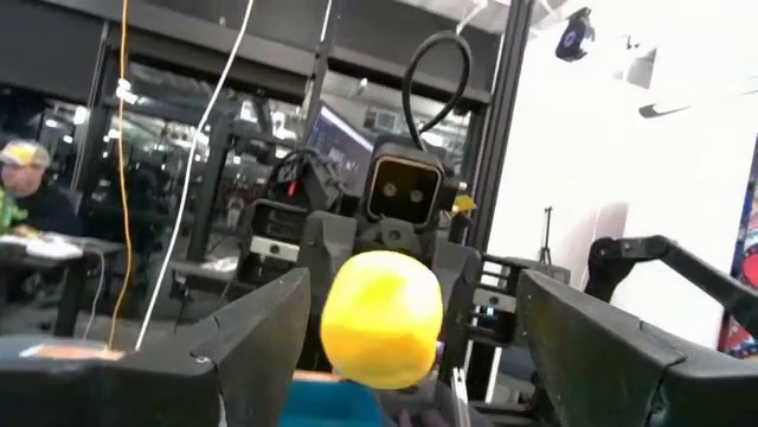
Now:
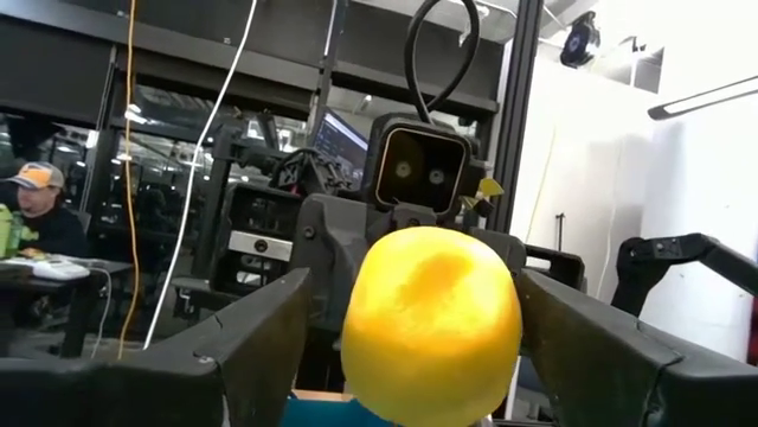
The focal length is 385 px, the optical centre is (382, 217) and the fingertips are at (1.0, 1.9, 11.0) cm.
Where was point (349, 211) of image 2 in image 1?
[343, 227]
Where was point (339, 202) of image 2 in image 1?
[335, 218]
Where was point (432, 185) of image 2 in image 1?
[413, 203]
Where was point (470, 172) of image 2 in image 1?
[445, 193]
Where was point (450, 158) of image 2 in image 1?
[428, 181]
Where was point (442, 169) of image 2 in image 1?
[421, 190]
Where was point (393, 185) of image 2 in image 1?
[381, 201]
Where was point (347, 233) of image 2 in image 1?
[339, 245]
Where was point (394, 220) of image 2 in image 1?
[380, 231]
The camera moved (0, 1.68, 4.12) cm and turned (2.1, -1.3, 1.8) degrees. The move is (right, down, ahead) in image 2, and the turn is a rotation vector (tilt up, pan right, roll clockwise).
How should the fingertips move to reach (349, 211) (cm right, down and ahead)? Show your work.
Same point in image 1: (343, 227)
Lens distortion: small
With the camera's turn undone = (343, 227) rotated by (-2.1, 1.3, -1.8) degrees = (352, 242)
Disparity in y = 242 − 211 = 31 px
Pixels from centre = 242 − 217 = 25 px
Depth = (focal length × move down − pixels from centre × move ahead) / disparity = (385 × 1.68 − 25 × 4.12) / 31 = (646.8 − 103) / 31 = 543.8 / 31 = 17.5 cm
Right of the camera = (x − centre x) × depth / focal length = (349 − 382) × 17.5 / 385 = -1.5 cm
Down from the camera = (y − centre y) × depth / focal length = (211 − 217) × 17.5 / 385 = -0.3 cm
Offset = (right, down, depth) − fingertips = (-1.5, -0.3, 17.5) − (1.0, 1.9, 11.0) = (-2.5, -2.2, 6.5) cm
Between the fingers? no
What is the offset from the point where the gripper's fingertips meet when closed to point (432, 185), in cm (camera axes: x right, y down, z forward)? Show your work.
Same point in image 1: (413, 203)
Lens distortion: small
With the camera's turn undone = (413, 203) rotated by (-2.1, 1.3, -1.8) degrees = (422, 216)
Disparity in y = 216 − 185 = 31 px
Pixels from centre = 216 − 217 = -1 px
Depth = (focal length × move down − pixels from centre × move ahead) / disparity = (385 × 1.68 − (-1) × 4.12) / 31 = (646.8 − (-4.12)) / 31 = 650.92 / 31 = 21.0 cm
Right of the camera = (x − centre x) × depth / focal length = (432 − 382) × 21.0 / 385 = 2.7 cm
Down from the camera = (y − centre y) × depth / focal length = (185 − 217) × 21.0 / 385 = -1.7 cm
Offset = (right, down, depth) − fingertips = (2.7, -1.7, 21.0) − (1.0, 1.9, 11.0) = (1.7, -3.6, 10.0) cm
Between the fingers? no
